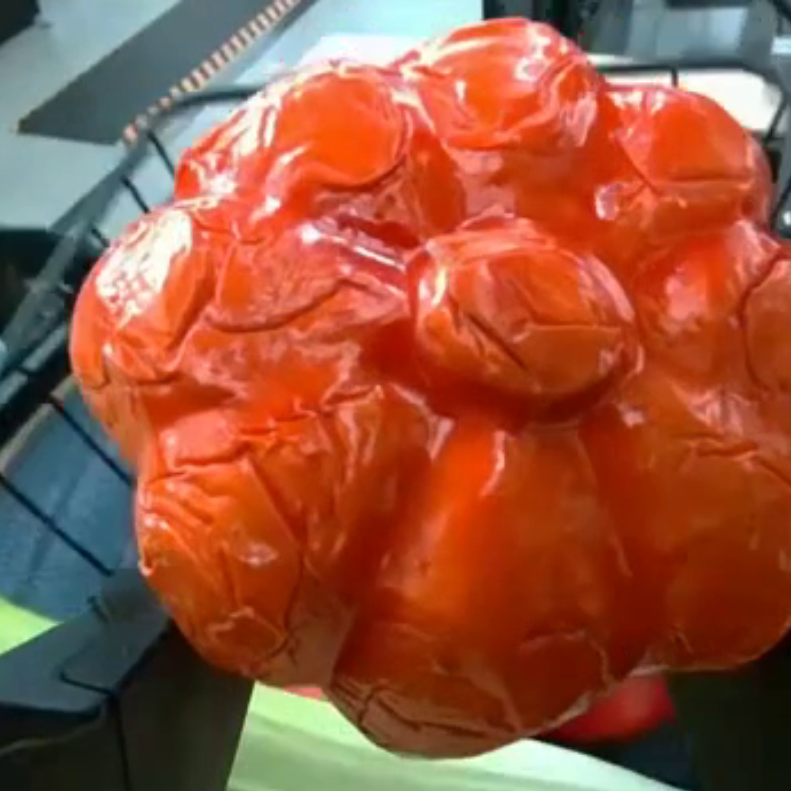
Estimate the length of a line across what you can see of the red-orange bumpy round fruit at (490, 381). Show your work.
Actual size: about 7.0 cm
Endpoints: (143, 569), (768, 232)
Apparent size = sqrt((768 - 143)^2 + (569 - 232)^2) = 710 px
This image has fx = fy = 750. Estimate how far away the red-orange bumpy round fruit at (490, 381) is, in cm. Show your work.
Distance from the camera = focal length * actual size / apparent size = 750 * 7.0 / 710 = 7.4 cm
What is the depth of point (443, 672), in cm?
6.8
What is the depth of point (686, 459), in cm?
6.7
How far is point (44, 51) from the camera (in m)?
2.809
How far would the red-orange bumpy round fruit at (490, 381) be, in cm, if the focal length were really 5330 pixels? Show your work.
Distance from the camera = focal length * actual size / apparent size = 5330 * 7.0 / 710 = 52.5 cm
